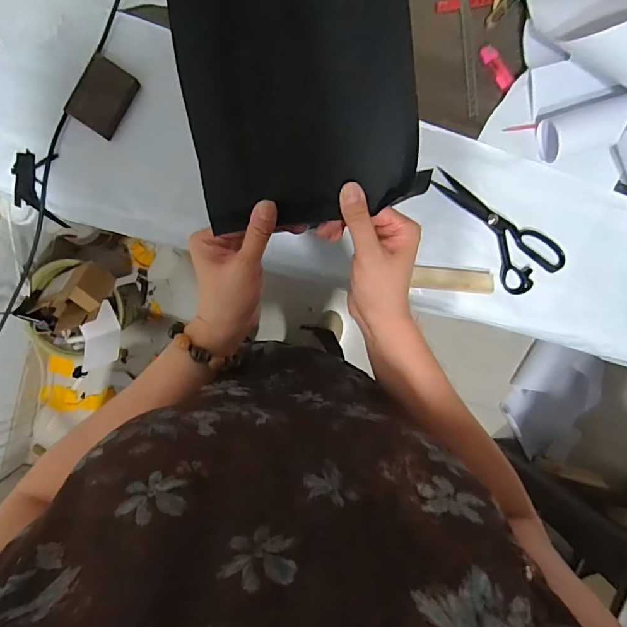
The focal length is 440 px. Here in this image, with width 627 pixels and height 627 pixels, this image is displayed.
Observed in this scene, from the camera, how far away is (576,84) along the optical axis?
2.256ft

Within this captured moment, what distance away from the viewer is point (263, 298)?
135.9cm

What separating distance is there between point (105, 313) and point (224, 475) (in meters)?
0.961

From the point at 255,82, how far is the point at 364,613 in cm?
36.3

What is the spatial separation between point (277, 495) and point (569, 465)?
1.635 m

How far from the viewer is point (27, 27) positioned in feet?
2.072

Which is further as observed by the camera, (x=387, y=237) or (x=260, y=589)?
(x=387, y=237)

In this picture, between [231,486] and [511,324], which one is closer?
[231,486]

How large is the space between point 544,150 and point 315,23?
18.97 inches

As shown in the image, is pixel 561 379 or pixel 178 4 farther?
pixel 561 379

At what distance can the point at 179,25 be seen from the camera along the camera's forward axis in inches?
13.58

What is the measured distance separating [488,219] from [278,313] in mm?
793

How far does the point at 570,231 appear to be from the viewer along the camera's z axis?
720 millimetres

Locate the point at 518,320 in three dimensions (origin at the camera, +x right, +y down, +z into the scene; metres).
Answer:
(0.336, 0.012, 0.743)

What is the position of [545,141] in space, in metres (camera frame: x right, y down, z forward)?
(0.347, -0.257, 0.688)

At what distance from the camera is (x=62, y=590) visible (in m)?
0.181

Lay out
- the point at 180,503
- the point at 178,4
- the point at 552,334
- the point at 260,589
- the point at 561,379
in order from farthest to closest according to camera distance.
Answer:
1. the point at 561,379
2. the point at 552,334
3. the point at 178,4
4. the point at 180,503
5. the point at 260,589

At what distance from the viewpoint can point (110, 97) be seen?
2.094 feet

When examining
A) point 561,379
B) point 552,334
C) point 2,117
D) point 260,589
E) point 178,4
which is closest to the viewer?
point 260,589

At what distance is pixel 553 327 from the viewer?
2.457 ft

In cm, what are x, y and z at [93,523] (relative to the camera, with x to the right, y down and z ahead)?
(-10.7, 10.2, 20.6)

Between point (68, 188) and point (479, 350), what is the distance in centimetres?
128.6

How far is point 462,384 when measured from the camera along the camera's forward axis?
154.3cm
